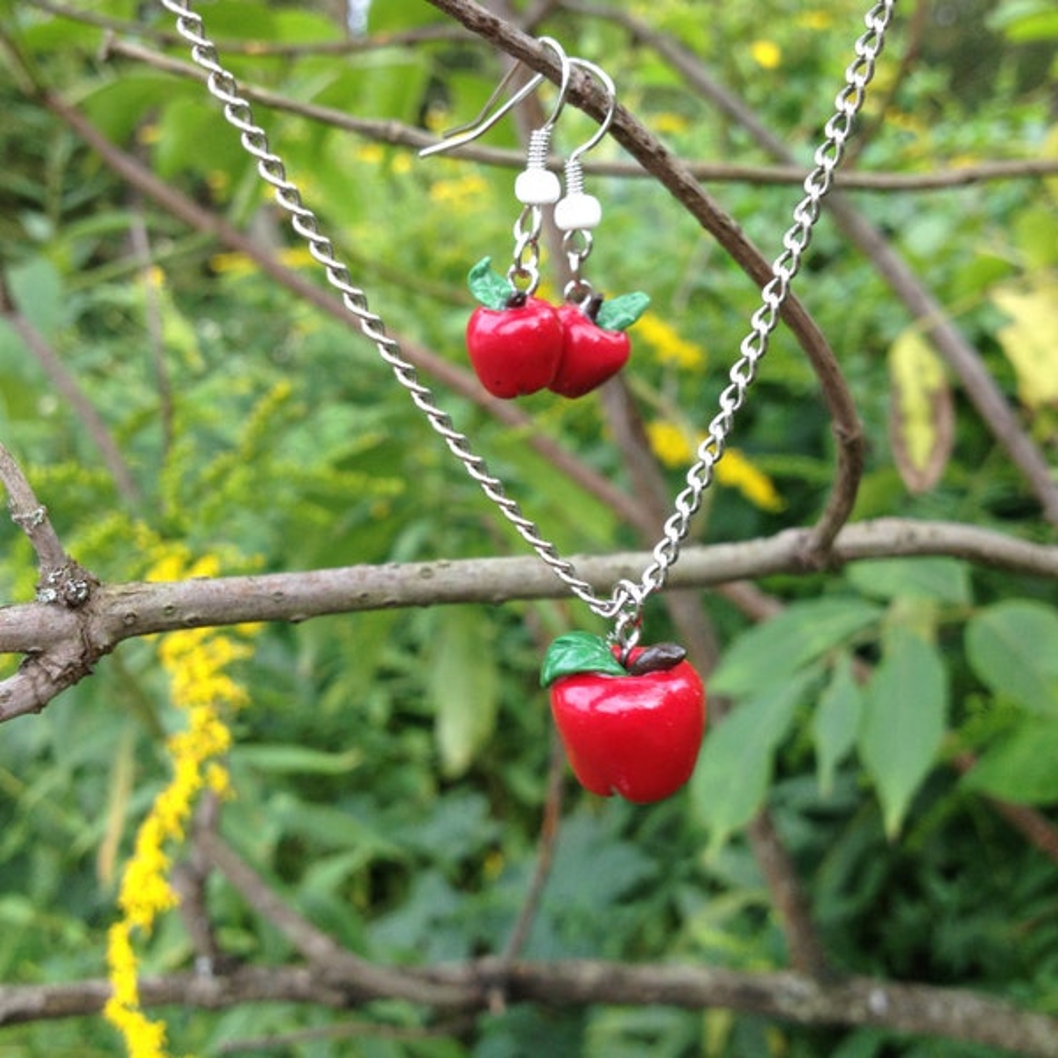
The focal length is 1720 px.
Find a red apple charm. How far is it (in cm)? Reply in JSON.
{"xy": [626, 715], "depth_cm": 17.5}
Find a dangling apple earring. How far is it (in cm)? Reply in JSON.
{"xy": [512, 298], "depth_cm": 18.3}
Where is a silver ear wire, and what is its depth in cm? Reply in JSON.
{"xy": [577, 200], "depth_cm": 18.9}
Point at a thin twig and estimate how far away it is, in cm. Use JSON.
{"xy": [339, 311], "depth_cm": 32.3}
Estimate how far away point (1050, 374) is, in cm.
28.3
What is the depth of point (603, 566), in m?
0.20
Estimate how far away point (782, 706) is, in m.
0.27
